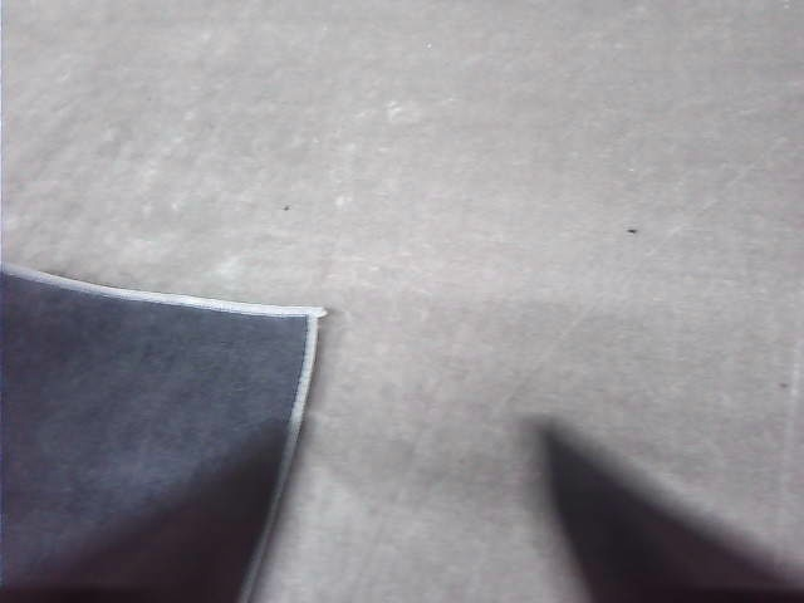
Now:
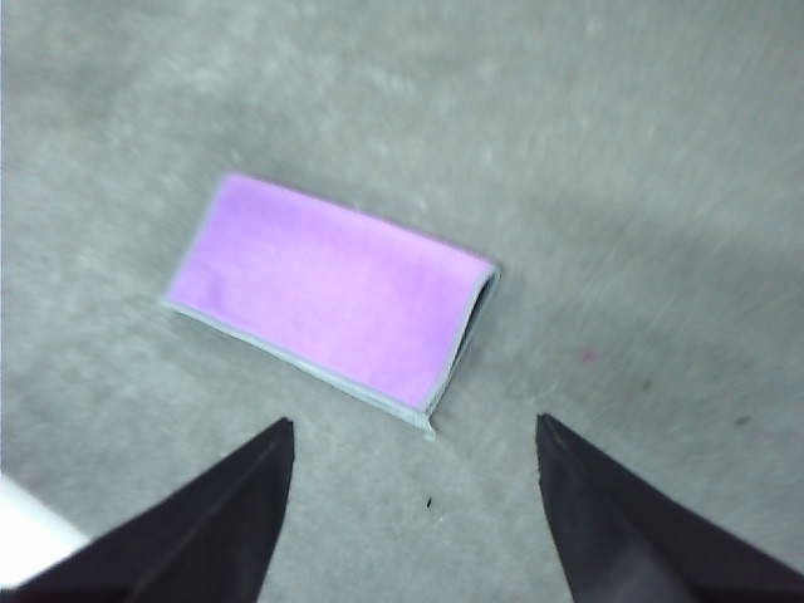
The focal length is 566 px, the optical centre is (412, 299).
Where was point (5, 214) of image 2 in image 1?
out of view
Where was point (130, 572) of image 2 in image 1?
on the gripper
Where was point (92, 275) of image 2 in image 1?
out of view
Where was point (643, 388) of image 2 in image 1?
out of view
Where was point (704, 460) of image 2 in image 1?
out of view
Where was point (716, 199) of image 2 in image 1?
[511, 392]
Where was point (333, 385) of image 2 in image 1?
out of view
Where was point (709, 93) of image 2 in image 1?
[477, 267]
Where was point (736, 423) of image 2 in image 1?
out of view
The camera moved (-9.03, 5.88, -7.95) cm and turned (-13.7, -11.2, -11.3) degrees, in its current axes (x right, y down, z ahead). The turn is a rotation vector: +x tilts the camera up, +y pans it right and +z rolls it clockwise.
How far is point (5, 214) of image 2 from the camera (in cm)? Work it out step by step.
Match in image 1: out of view, so can't triangulate
Depth ≈ 51.9 cm
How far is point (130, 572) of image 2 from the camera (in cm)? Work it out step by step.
Match in image 1: it moves with the camera, so can't triangulate
Depth ≈ 6.9 cm
